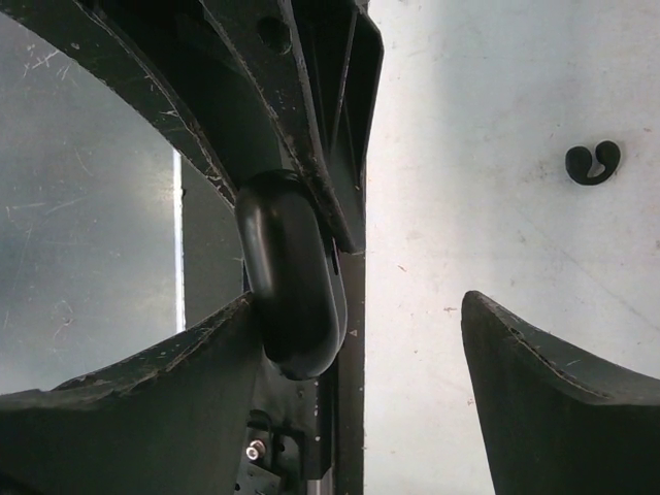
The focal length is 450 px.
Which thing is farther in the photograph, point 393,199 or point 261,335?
point 393,199

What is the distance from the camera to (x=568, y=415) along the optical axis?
0.068 m

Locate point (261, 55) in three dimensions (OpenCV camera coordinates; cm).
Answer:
(-1.7, -4.8, 11.2)

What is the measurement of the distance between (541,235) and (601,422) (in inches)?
8.14

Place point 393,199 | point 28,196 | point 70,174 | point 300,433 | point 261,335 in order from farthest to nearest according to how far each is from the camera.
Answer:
1. point 28,196
2. point 70,174
3. point 300,433
4. point 393,199
5. point 261,335

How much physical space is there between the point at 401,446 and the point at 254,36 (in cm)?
26.7

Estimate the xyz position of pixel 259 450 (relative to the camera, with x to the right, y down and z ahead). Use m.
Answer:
(-0.052, 0.149, 0.330)

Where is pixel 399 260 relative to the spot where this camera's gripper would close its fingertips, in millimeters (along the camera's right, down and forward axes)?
(34, -10, 135)

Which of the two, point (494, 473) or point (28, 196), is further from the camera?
point (28, 196)

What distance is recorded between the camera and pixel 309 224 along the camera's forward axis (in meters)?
0.139

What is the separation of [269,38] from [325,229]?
61mm

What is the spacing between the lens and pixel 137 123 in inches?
14.70

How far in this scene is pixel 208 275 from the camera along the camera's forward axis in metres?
0.348

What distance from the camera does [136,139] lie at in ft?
1.229

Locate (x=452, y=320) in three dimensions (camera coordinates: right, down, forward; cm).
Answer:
(7.6, 4.5, 27.1)

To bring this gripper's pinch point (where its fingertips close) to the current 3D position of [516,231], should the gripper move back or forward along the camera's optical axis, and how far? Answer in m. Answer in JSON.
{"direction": "forward", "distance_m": 0.102}

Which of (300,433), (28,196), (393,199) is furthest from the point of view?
(28,196)

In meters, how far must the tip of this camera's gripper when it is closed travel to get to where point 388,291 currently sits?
0.143

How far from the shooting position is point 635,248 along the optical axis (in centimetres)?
22.4

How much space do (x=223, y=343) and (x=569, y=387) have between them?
7.5 cm

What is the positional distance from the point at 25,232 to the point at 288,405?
318 millimetres

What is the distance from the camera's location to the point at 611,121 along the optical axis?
0.226 m

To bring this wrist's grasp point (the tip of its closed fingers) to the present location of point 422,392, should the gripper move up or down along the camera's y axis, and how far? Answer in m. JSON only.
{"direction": "down", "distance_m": 0.076}

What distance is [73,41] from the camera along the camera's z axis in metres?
0.116

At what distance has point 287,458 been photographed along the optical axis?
0.322 metres

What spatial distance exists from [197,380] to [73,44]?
0.296 feet

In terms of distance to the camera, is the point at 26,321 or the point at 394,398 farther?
the point at 26,321
